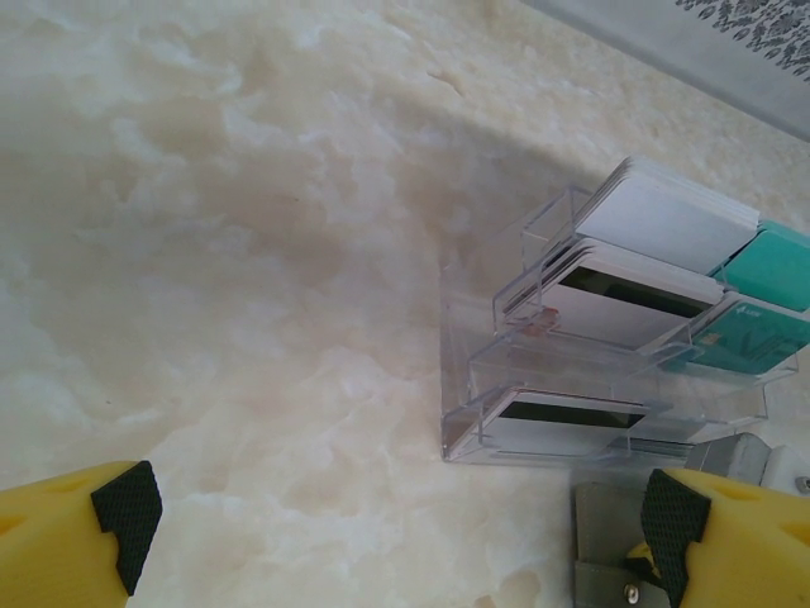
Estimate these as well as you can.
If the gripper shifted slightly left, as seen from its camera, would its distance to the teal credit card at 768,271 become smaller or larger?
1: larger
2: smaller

1

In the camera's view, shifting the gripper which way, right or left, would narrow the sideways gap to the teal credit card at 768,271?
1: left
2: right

2

